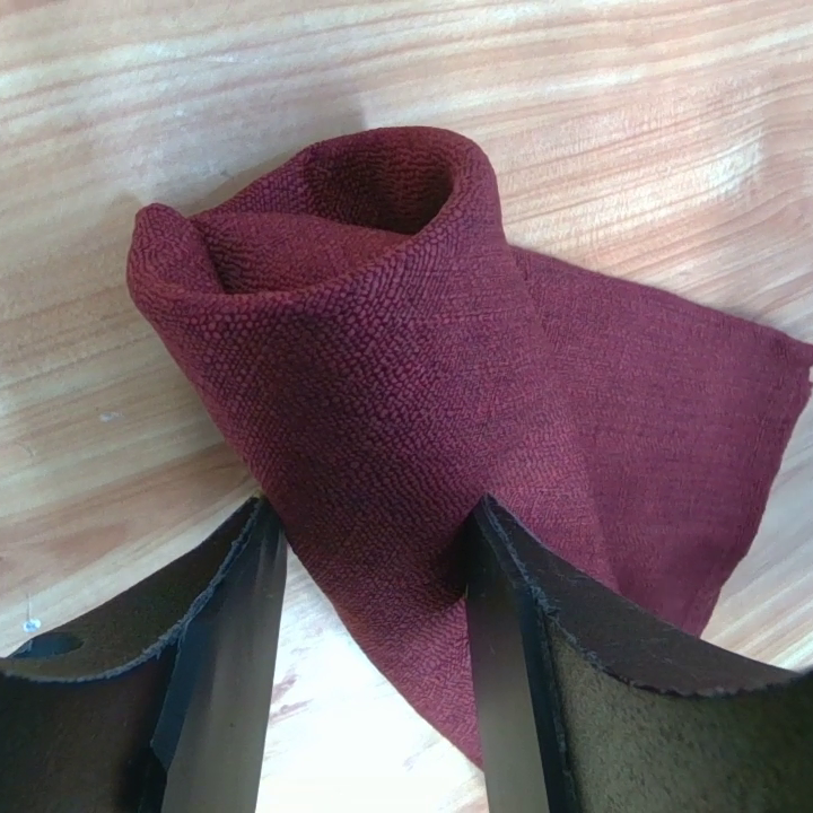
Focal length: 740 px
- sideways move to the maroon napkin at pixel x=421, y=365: 8 mm right
